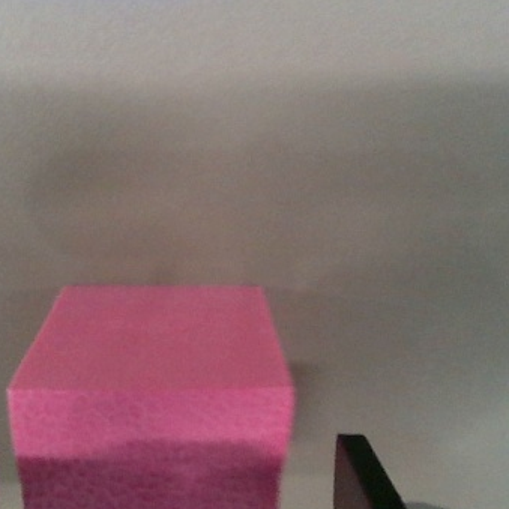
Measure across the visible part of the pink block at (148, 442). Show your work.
Real size ≈ 5.7 cm
Opposite edges: (14, 442), (287, 442)
Size in pixels = 287 - 14 = 273 px
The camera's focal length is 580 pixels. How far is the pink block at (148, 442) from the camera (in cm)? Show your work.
Depth = focal length · real size / size in pixels = 580 · 5.7 / 273 = 12.1 cm
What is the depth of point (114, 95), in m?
0.149
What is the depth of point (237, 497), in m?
0.126
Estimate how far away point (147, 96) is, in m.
0.149
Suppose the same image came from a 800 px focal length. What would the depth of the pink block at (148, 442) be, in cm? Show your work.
Depth = focal length · real size / size in pixels = 800 · 5.7 / 273 = 16.7 cm
